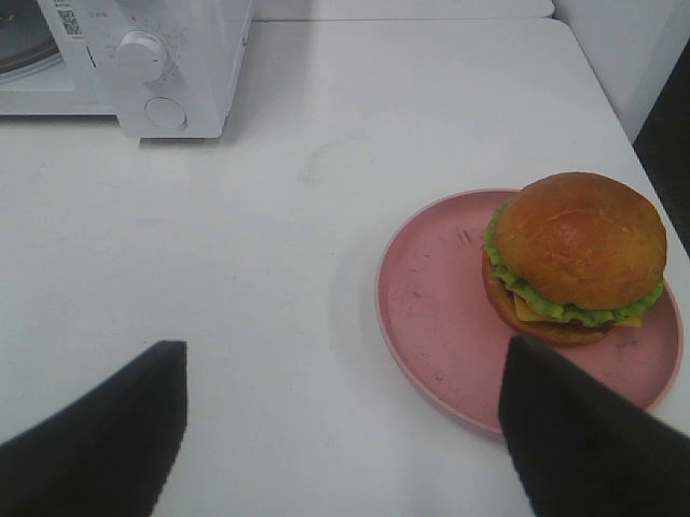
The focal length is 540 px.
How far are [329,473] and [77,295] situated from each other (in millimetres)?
239

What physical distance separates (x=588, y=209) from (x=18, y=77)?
19.79 inches

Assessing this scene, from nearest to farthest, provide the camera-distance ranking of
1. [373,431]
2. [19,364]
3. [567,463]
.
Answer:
[567,463] < [373,431] < [19,364]

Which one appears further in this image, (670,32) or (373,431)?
(670,32)

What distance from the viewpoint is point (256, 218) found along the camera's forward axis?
18.53 inches

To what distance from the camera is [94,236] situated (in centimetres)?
46.1

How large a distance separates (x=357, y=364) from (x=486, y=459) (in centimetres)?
10.2

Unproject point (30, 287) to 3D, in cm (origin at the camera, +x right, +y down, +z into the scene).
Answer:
(-24.7, 3.9, 42.8)

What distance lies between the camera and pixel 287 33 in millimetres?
671

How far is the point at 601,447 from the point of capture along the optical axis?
8.1 centimetres

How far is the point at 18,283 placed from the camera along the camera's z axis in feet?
1.411

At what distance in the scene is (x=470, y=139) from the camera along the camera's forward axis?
1.751 feet

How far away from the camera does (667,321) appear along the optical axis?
0.375m

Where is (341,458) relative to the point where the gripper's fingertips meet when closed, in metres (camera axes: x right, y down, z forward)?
(-0.003, 0.106, 0.217)

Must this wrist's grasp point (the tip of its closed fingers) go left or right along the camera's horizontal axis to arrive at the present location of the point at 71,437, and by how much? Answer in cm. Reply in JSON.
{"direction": "left", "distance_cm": 3.9}

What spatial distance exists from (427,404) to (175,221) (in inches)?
10.35

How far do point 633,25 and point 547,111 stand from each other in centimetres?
11.0

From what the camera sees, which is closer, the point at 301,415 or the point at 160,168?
the point at 301,415

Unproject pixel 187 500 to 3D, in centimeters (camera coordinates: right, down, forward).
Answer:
(-9.4, 15.7, 32.4)

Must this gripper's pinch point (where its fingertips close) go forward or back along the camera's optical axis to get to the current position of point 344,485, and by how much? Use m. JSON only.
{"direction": "forward", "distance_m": 0.207}

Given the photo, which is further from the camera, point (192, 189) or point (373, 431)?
point (192, 189)

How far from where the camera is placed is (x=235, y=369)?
0.378m

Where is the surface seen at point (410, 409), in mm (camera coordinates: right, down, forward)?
(43, 114, 356)

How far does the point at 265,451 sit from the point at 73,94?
35.2 cm

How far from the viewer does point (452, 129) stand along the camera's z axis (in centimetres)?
54.4

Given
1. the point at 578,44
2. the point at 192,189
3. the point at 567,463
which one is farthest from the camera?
the point at 578,44

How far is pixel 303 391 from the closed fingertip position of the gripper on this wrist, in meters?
0.258
